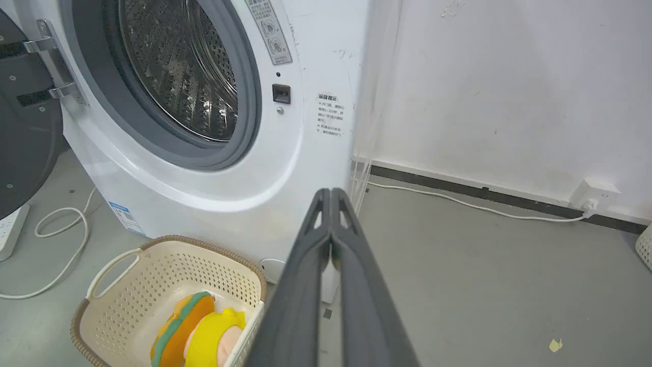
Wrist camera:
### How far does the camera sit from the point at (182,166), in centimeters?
Close to 46.6 cm.

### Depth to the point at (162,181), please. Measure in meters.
That's 0.518 m.

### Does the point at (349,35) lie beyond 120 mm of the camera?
yes

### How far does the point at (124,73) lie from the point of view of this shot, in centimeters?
That's 46.5 cm.

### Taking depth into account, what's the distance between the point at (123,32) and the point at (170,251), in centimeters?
Approximately 43.6 cm.

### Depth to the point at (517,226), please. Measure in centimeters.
Roughly 80.2 cm from the viewpoint.

